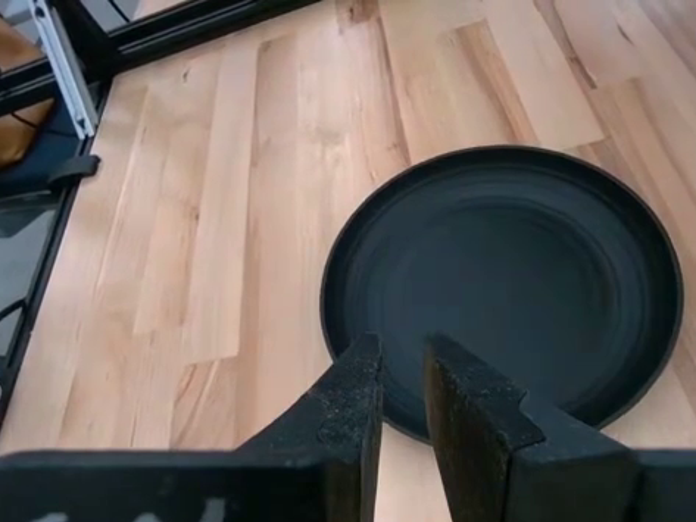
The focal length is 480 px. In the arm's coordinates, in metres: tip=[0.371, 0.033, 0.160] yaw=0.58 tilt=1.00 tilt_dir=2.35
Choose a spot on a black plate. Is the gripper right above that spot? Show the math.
Black plate: at (503, 252)
Spot straight below the gripper: (479, 486)
Gap right in the image ~ 0.034 m
Gap up in the image ~ 0.132 m
Image right, in the arm's axes = (cos(yaw), sin(yaw)) = (cos(0.58), sin(0.58)) = (0.836, 0.548)
Image up, in the arm's axes = (-sin(yaw), cos(yaw)) = (-0.548, 0.836)
Move = gap right * image right + gap up * image up = 0.034 * (0.836, 0.548) + 0.132 * (-0.548, 0.836) = (-0.044, 0.129) m
Goal = tip + move = (0.371, 0.033) + (-0.044, 0.129) = (0.327, 0.162) m
Length of the move = sqrt((-0.044)**2 + 0.129**2) = 0.136 m
Lined up (within 0.02 m)? 0.136 >= 0.02, so no
